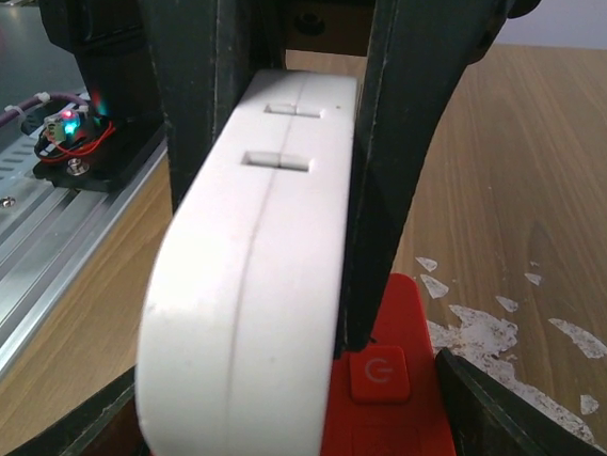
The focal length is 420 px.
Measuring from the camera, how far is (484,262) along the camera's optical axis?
0.243 m

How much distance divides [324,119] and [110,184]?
0.270m

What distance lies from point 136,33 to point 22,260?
17.6 cm

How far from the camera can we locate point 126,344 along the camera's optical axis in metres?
0.203

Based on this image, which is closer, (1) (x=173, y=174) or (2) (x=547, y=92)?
(1) (x=173, y=174)

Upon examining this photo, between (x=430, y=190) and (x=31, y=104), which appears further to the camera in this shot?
(x=31, y=104)

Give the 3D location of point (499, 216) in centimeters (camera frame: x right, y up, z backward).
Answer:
(12.8, 0.8, -27.3)

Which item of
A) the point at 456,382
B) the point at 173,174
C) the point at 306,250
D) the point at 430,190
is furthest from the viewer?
the point at 430,190

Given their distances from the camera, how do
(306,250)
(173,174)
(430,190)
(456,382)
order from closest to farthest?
(306,250) < (173,174) < (456,382) < (430,190)

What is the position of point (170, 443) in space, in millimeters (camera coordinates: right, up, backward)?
(-13, -20, -38)

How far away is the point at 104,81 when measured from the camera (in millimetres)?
311

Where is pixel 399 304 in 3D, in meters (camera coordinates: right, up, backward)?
(0.023, -0.019, -0.102)

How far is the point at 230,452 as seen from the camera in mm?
37

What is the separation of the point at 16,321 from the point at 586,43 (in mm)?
659

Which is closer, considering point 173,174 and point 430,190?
point 173,174

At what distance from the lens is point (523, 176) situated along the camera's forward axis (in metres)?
0.305

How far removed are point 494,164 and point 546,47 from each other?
11.07 inches

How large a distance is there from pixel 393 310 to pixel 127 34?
29.1 cm

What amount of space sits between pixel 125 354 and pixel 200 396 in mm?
187

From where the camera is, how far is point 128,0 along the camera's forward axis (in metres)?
0.278

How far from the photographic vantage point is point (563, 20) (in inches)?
20.41

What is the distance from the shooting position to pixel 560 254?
0.811 ft

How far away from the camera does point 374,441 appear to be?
0.078 metres
